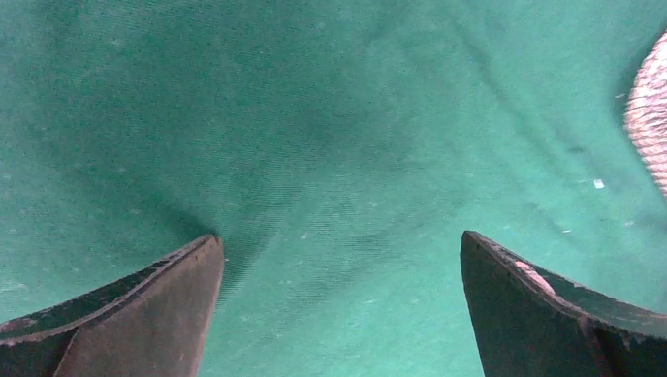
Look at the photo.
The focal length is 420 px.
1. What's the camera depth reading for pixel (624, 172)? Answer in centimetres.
The distance between the camera and pixel (624, 172) comes out to 24.3 centimetres.
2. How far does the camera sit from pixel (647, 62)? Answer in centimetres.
Looking through the camera, pixel (647, 62) is about 20.0 centimetres away.
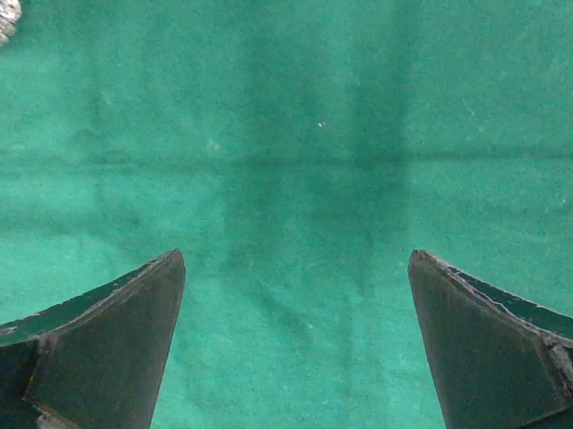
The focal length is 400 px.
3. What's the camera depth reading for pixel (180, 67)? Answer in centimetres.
The distance between the camera and pixel (180, 67) comes out to 17.1 centimetres.
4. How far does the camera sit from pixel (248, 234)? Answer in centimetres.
Looking through the camera, pixel (248, 234) is about 19.1 centimetres away.
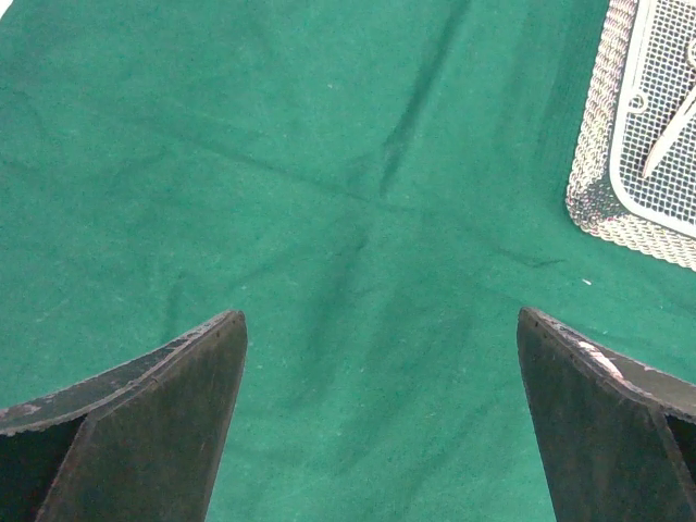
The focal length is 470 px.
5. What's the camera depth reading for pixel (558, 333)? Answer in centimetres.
The distance between the camera and pixel (558, 333) comes out to 11.2 centimetres.
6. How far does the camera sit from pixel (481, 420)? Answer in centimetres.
Looking through the camera, pixel (481, 420) is about 29.4 centimetres away.
